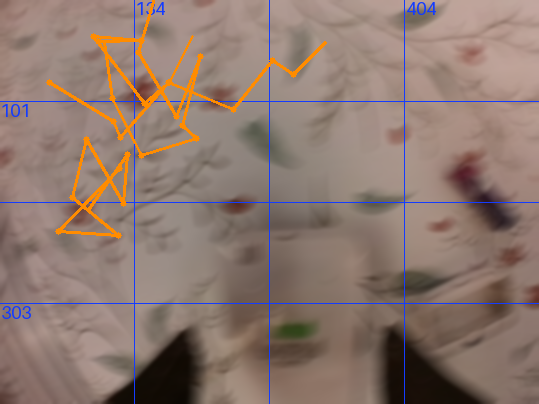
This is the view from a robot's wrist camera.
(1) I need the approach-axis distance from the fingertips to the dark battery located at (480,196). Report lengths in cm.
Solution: 5.3 cm
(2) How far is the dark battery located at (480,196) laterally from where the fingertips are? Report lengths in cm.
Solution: 9.4 cm to the right
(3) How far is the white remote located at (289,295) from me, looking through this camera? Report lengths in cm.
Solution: 12.3 cm
